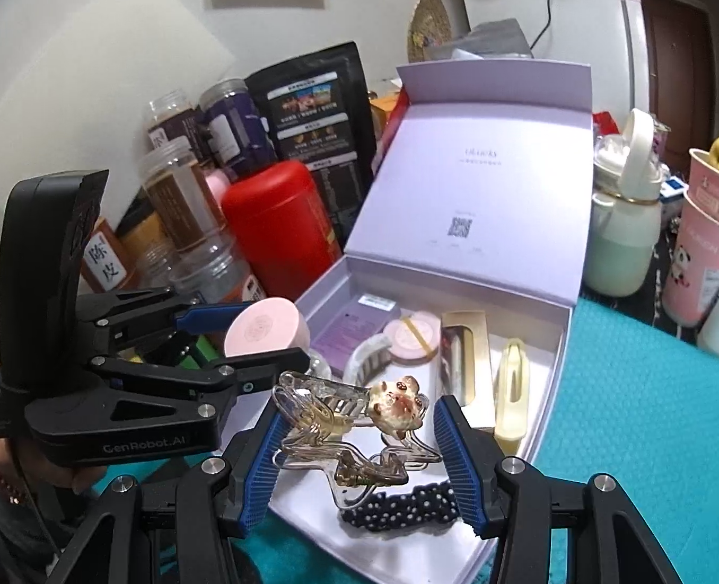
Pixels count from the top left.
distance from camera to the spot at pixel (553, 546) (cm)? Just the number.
13

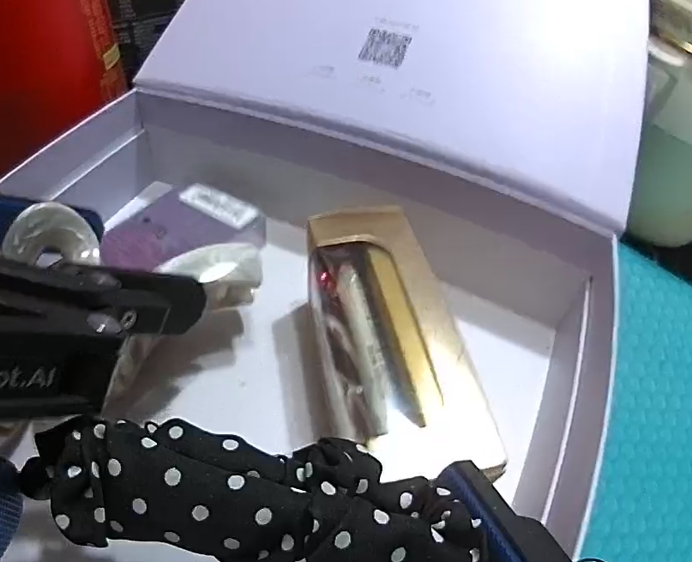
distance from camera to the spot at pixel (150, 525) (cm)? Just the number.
9

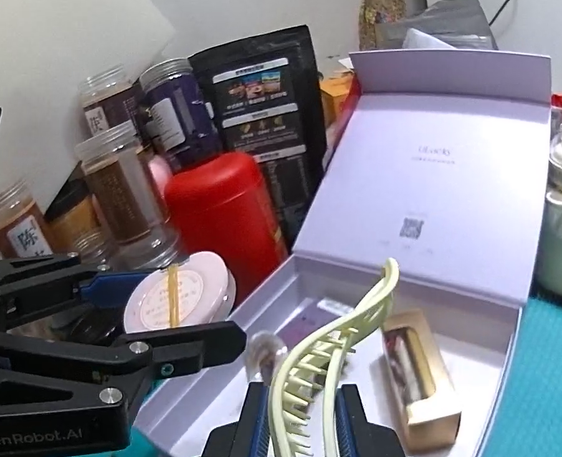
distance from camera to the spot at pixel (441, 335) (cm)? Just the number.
31

